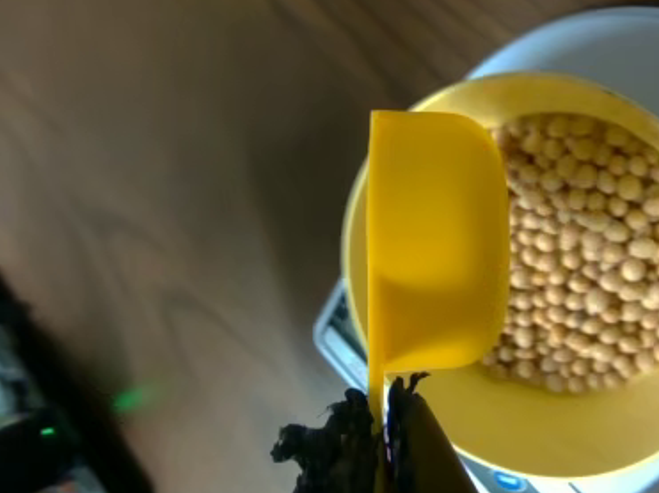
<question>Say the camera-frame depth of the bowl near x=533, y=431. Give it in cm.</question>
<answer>roughly 18.5cm</answer>
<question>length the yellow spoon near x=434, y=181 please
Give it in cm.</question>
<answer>roughly 5.4cm</answer>
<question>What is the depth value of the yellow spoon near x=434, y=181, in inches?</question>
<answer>roughly 4.7in</answer>
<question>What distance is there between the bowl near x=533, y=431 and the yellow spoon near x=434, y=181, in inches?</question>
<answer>roughly 4.2in</answer>
